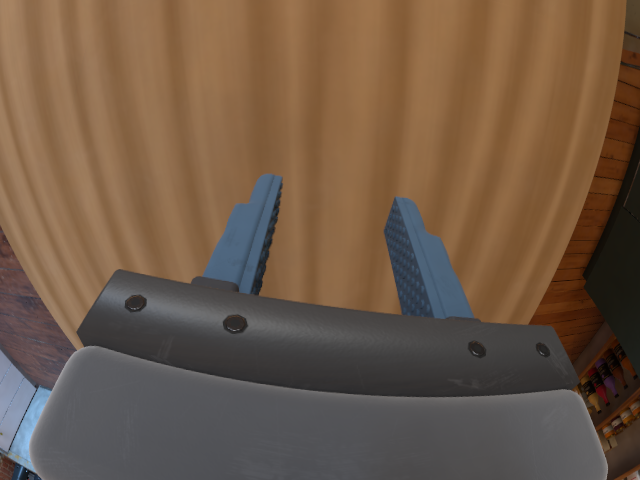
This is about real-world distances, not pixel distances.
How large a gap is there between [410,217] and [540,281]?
28.5 centimetres

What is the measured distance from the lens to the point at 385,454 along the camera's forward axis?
42 mm

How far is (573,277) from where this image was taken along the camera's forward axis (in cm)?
143.8

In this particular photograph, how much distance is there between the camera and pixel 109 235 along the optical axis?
0.291 m

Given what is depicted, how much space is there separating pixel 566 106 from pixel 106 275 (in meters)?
0.487

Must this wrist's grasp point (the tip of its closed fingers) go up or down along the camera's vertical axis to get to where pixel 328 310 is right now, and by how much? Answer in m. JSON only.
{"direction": "down", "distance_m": 0.031}

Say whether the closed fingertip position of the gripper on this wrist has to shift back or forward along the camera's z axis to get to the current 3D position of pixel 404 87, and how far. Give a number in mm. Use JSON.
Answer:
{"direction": "forward", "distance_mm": 60}

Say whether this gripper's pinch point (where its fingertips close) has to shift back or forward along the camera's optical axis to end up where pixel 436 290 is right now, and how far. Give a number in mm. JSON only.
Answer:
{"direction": "back", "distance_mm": 54}

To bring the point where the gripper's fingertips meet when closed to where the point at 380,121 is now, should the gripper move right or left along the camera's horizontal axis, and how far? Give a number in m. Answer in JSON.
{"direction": "right", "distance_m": 0.037}

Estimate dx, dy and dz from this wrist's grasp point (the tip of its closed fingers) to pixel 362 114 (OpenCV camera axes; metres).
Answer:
(0.023, -0.073, 0.073)

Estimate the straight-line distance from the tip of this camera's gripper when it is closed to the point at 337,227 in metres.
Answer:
0.130

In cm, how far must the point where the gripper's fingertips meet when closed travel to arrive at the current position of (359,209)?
12.1

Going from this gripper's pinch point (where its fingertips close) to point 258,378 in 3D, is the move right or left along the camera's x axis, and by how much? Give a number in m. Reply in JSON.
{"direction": "left", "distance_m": 0.017}

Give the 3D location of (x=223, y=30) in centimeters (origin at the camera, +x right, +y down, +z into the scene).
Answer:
(-6.6, -14.3, 18.9)

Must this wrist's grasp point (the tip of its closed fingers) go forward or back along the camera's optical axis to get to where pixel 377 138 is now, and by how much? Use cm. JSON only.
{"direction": "forward", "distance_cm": 8.3}

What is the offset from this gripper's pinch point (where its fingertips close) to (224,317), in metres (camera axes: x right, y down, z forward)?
(-0.025, 0.031, -0.092)

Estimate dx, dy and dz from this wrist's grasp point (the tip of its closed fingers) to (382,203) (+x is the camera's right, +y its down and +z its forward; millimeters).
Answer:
(44, -13, 115)

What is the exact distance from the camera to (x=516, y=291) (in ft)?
1.062

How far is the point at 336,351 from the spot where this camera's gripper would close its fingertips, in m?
0.100

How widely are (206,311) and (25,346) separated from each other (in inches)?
139.06
